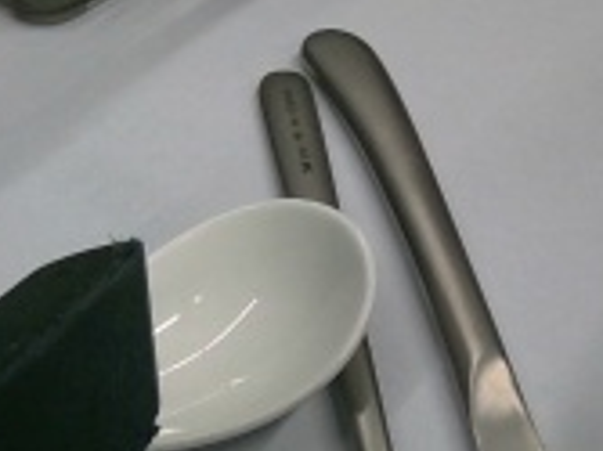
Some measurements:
camera depth of the spot at pixel (319, 369): 5.1 inches
depth at the spot at pixel (453, 5): 9.0 inches
distance from camera to the spot at pixel (489, 92): 8.0 inches
front-most of the spot at pixel (139, 330), the spot at pixel (362, 207): the spot at pixel (139, 330)
